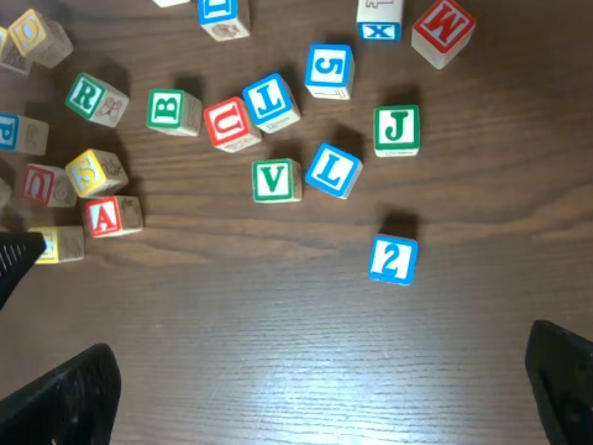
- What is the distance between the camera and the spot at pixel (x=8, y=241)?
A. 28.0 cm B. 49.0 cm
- A
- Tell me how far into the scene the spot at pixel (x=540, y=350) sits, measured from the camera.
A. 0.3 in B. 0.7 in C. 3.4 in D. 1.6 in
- C
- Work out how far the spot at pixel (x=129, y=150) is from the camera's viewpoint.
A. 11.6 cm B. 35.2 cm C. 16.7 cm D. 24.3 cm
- B
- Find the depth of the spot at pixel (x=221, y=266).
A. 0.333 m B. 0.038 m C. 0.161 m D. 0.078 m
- A
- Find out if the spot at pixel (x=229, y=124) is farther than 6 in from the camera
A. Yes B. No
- A
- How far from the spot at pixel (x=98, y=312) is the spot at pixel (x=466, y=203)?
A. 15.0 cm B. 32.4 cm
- B
